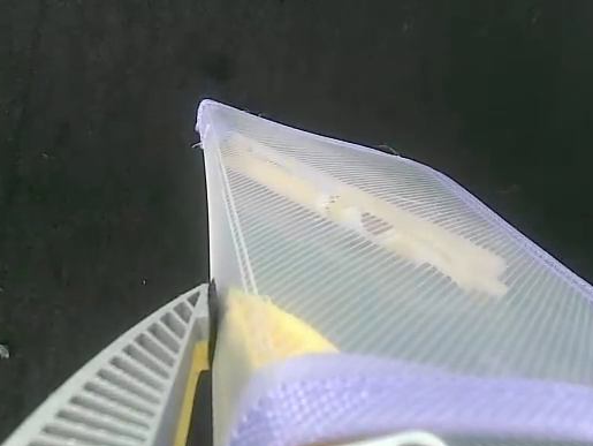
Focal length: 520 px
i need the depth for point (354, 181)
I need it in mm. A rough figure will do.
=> 249 mm
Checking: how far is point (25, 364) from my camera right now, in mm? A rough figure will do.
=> 253 mm
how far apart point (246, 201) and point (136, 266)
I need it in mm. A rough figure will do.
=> 82 mm
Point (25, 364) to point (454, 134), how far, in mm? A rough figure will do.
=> 252 mm
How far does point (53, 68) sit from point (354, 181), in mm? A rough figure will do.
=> 156 mm
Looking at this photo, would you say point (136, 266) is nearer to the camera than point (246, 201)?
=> No
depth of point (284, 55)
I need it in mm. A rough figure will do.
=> 273 mm
